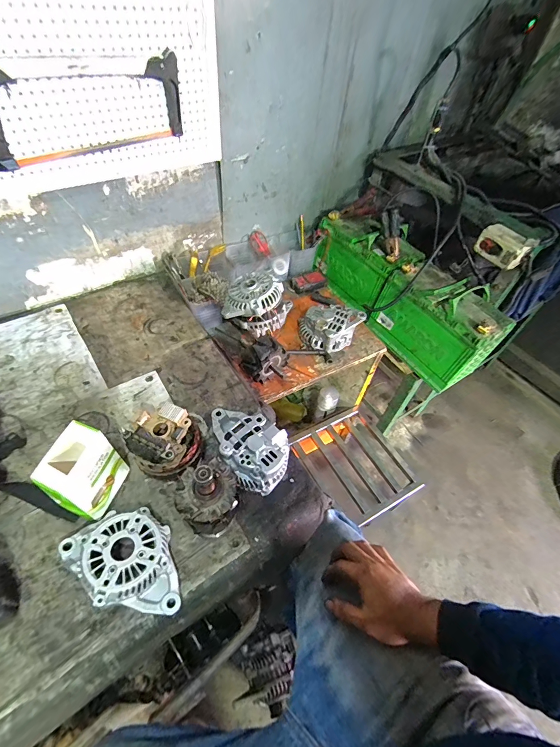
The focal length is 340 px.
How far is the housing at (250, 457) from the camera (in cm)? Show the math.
Edges: (261, 412), (261, 495)
Physical size: about 14.5 cm
Size in the image = 495 - 412 = 83 px
Depth = focal length * physical size / size in the image = 340 * 14.5 / 83 = 59.4 cm
